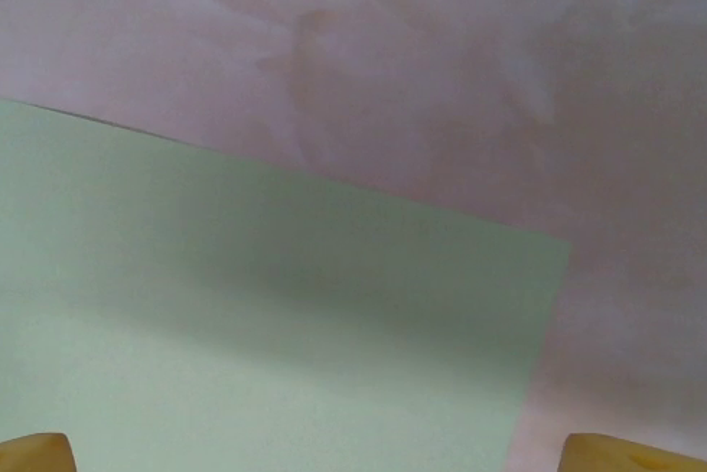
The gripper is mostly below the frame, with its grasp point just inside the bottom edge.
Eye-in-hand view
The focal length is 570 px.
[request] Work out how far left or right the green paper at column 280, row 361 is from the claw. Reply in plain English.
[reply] 8 millimetres to the left to line up with the green paper at column 280, row 361.
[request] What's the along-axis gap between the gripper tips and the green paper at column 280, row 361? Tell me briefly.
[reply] That'd be 39 millimetres.
